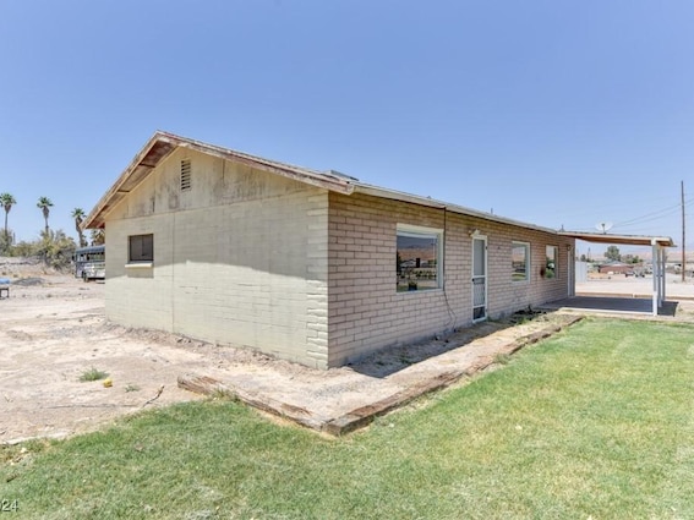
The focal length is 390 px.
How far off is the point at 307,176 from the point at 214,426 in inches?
139

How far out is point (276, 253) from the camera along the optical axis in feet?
22.2

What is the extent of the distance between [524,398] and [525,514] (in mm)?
2449

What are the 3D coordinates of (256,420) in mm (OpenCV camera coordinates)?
(-949, 1674, 4094)

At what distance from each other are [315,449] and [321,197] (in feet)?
12.2

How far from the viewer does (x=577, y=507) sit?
2636 mm

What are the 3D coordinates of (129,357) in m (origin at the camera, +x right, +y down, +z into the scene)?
(-4.01, 1.80, 7.17)

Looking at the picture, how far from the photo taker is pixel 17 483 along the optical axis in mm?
2872

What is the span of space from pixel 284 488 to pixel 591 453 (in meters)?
2.61

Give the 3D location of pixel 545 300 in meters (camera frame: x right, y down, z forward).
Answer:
(7.43, 1.51, 14.88)

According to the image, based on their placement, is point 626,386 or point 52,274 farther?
point 52,274

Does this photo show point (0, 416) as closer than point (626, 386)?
Yes

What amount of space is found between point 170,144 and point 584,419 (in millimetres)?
8488

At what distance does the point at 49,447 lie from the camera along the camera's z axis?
11.4 ft

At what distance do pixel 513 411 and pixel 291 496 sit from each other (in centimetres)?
275

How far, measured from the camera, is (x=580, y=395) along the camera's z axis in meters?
4.90

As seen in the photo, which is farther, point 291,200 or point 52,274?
point 52,274

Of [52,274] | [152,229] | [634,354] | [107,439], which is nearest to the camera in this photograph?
[107,439]

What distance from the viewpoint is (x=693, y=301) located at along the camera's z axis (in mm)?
16378

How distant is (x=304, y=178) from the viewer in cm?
584

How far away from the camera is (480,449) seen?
3463mm

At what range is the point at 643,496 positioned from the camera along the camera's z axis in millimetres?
2766

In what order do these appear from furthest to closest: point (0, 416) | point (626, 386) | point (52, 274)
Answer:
point (52, 274) > point (626, 386) > point (0, 416)
